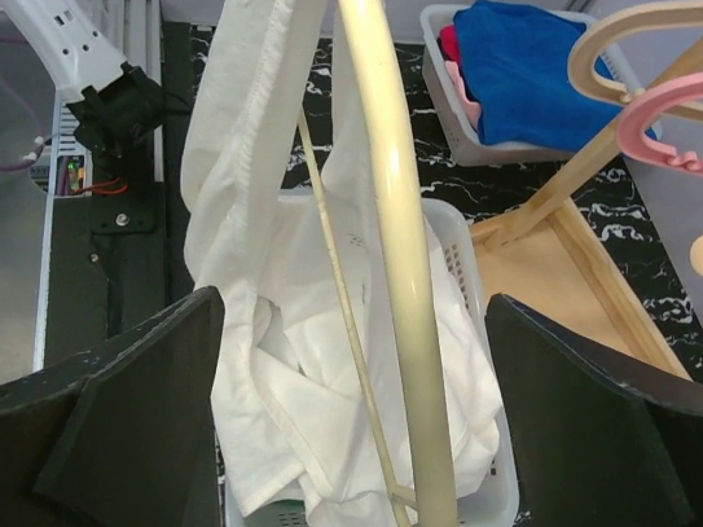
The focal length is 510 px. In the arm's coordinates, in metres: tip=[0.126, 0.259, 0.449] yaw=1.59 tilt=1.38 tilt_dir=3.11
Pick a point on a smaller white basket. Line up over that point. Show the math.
Smaller white basket: pixel (487, 513)
Where the gripper would land: (349, 303)
Gap right in the picture: about 0.216 m
Gap up in the picture: about -0.054 m
Picture right, in the arm's axes = (cos(yaw), sin(yaw)) = (cos(1.59), sin(1.59)) = (-0.019, 1.000)
Picture up, in the arm's axes = (-sin(yaw), cos(yaw)) = (-1.000, -0.019)
Move = gap right * picture right + gap up * picture up = 0.216 * (-0.019, 1.000) + (-0.054) * (-1.000, -0.019) = (0.050, 0.217) m
Goal = tip + move = (0.126, 0.259) + (0.050, 0.217) = (0.176, 0.476) m
Length of the move = sqrt(0.050^2 + 0.217^2) = 0.223 m
Lined up before the move (within 0.02 m)? 0.223 >= 0.02, so no
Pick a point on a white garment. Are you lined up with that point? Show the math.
White garment: pixel (289, 407)
Where the gripper would land: (349, 303)
Gap right in the picture: about 0.017 m (as if seen from straight overhead; perspective puts the point's pixel left of the landing spot)
Gap up in the picture: about 0.021 m (as if seen from straight overhead; perspective puts the point's pixel below the landing spot)
Picture right, in the arm's axes = (cos(yaw), sin(yaw)) = (cos(1.59), sin(1.59)) = (-0.019, 1.000)
Picture up, in the arm's axes = (-sin(yaw), cos(yaw)) = (-1.000, -0.019)
Move = gap right * picture right + gap up * picture up = 0.017 * (-0.019, 1.000) + 0.021 * (-1.000, -0.019) = (-0.021, 0.017) m
Goal = tip + move = (0.126, 0.259) + (-0.021, 0.017) = (0.105, 0.276) m
Length of the move = sqrt((-0.021)^2 + 0.017^2) = 0.027 m
Lined up (within 0.02 m)? 0.027 >= 0.02, so no
